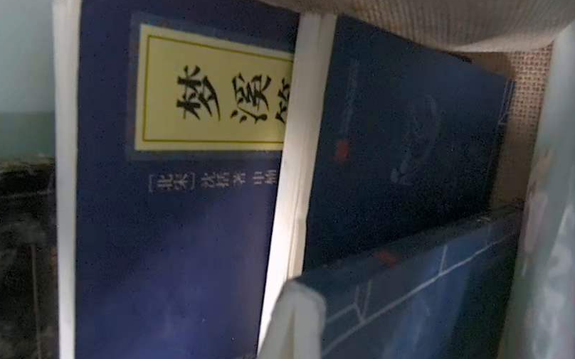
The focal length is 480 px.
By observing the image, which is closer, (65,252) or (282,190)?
(65,252)

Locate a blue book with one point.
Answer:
[398,358]

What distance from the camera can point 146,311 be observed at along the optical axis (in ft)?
0.459

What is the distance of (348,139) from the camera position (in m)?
0.159

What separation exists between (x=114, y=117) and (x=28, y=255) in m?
0.050

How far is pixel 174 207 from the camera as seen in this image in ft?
0.459

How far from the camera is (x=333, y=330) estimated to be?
3.50 inches

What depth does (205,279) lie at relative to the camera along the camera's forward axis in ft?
0.496

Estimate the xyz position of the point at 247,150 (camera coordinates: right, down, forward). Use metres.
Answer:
(-0.012, -0.009, 0.153)

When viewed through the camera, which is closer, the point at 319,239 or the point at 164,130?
the point at 164,130

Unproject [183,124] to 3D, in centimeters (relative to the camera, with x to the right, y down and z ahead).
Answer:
(-2.9, -1.4, 13.7)

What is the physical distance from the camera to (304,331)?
8.7 cm

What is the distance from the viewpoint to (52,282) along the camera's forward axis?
0.149 m

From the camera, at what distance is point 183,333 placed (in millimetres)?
149

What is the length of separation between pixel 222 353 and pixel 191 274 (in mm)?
31

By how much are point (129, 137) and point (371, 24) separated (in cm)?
8.4

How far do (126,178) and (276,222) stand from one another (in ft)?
0.168

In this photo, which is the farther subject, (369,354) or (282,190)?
(282,190)
